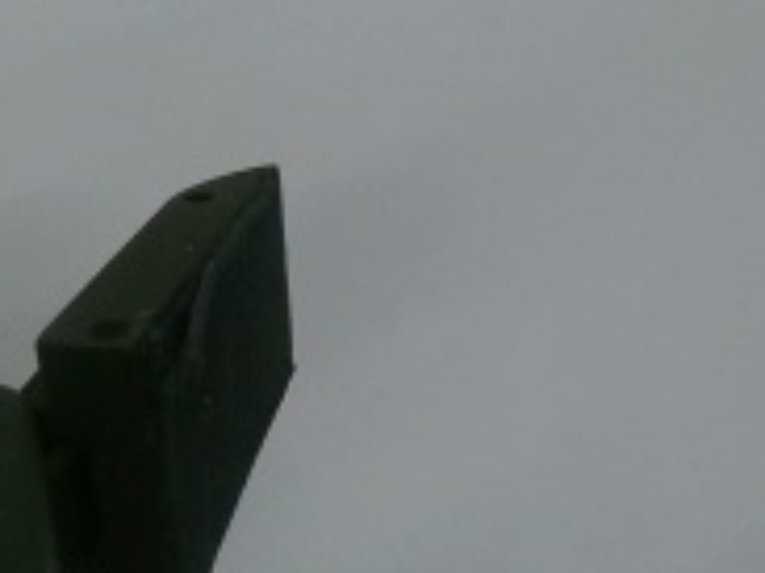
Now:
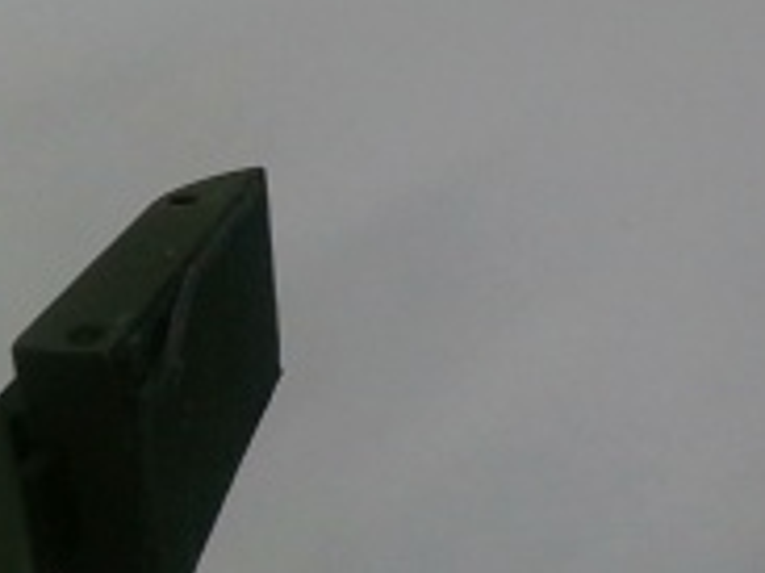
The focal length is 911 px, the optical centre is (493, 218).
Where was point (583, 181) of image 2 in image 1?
[711, 264]
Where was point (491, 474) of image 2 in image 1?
[632, 524]
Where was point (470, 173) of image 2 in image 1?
[614, 250]
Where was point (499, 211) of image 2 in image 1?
[639, 286]
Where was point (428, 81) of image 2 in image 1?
[577, 162]
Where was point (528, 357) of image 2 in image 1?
[664, 421]
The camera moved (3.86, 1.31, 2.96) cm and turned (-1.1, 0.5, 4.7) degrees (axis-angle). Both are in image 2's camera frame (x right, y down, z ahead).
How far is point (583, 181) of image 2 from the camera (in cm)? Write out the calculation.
Match in image 1: (711, 264)
Lens distortion: small
Corrected for the turn = (711, 264) rotated by (1.1, -0.5, -4.7) degrees = (705, 229)
Disparity in x = 705 - 583 = 122 px
Pixels from centre = 705 - 493 = 212 px
Depth = (focal length * move right - pixels from centre * move ahead) / disparity = (911 * 3.86 - 212 * 2.96) / 122 = (3516.46 - 627.52) / 122 = 2888.94 / 122 = 23.7 cm
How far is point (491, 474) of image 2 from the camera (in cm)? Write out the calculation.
Match in image 1: (632, 524)
Lens distortion: small
Corrected for the turn = (632, 524) rotated by (1.1, -0.5, -4.7) degrees = (647, 492)
Disparity in x = 647 - 491 = 156 px
Pixels from centre = 647 - 493 = 154 px
Depth = (focal length * move right - pixels from centre * move ahead) / disparity = (911 * 3.86 - 154 * 2.96) / 156 = (3516.46 - 455.84) / 156 = 3060.62 / 156 = 19.6 cm
